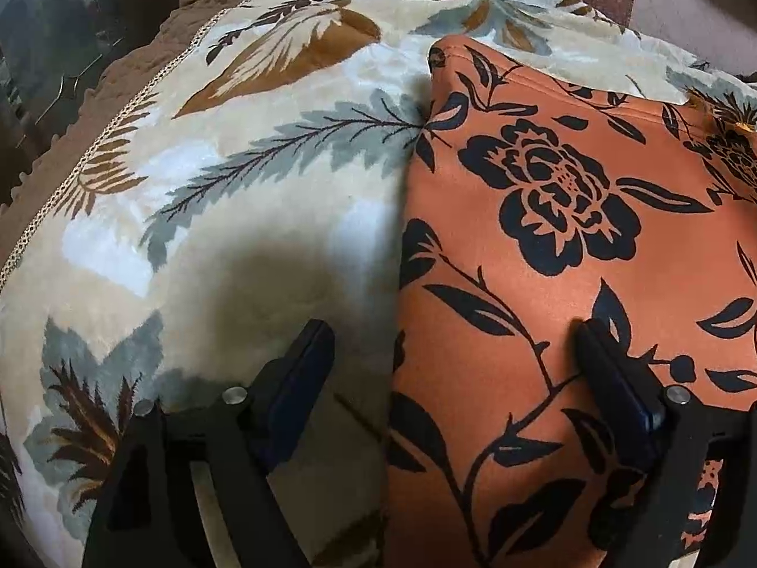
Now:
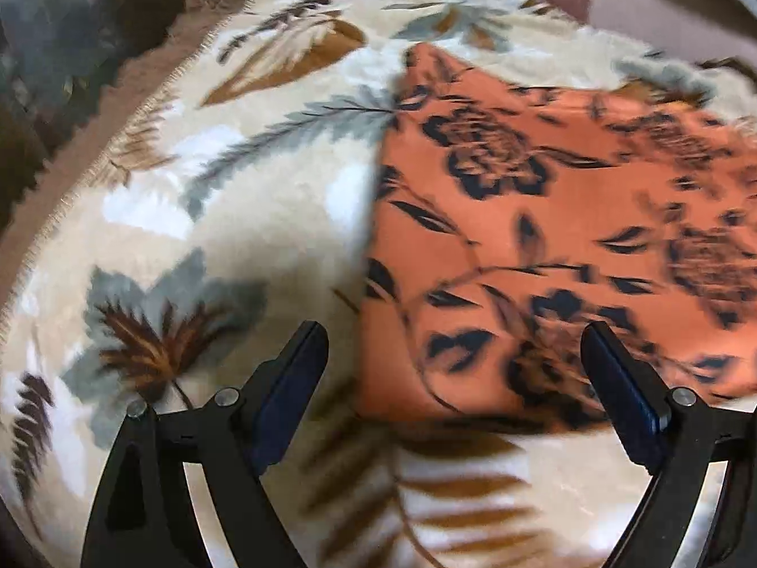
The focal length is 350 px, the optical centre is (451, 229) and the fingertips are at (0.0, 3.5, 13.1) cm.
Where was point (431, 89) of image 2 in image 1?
[469, 98]
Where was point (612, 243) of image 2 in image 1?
[710, 324]
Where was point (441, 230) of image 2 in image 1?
[501, 330]
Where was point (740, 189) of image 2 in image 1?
out of view
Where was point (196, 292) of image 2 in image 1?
[153, 380]
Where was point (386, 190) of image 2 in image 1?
[417, 264]
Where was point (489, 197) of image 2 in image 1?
[562, 269]
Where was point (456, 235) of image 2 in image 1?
[522, 337]
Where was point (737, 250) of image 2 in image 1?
out of view
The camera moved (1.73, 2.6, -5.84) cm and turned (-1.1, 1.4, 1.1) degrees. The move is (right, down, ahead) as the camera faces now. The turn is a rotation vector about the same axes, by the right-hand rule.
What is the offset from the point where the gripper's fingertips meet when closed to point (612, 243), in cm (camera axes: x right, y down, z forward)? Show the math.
In image 1: (710, 324)
Lens distortion: too large to triangulate
Depth ≈ 17.0 cm
Right of the camera ≈ 8.5 cm
Down from the camera ≈ 0.7 cm
From the fingertips = (right, down, depth) − fingertips = (8.5, 0.7, 17.0) − (0.0, 3.5, 13.1) = (8.5, -2.8, 3.9) cm
Between the fingers? no
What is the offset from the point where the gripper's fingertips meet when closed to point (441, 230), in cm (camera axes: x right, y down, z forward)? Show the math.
In image 1: (501, 330)
Lens distortion: small
With the camera's turn undone = (501, 330) rotated by (1.1, -1.4, -1.1) degrees = (494, 322)
Shift in y = 322 − 230 = 92 px
Pixels from centre = 322 − 229 = 93 px
Depth = (focal length × move down − pixels from centre × move ahead) ÷ shift = (350 × 2.6 − 93 × (-5.84)) ÷ 92 = (910 − (-543.12)) ÷ 92 = 1453.12 ÷ 92 = 15.8 cm
Right of the camera = (x − centre x) × depth ÷ focal length = (441 − 451) × 15.8 ÷ 350 = -0.5 cm
Down from the camera = (y − centre y) × depth ÷ focal length = (230 − 229) × 15.8 ÷ 350 = 0.0 cm
From the fingertips = (right, down, depth) − fingertips = (-0.5, 0.0, 15.8) − (0.0, 3.5, 13.1) = (-0.5, -3.5, 2.7) cm
Between the fingers? no
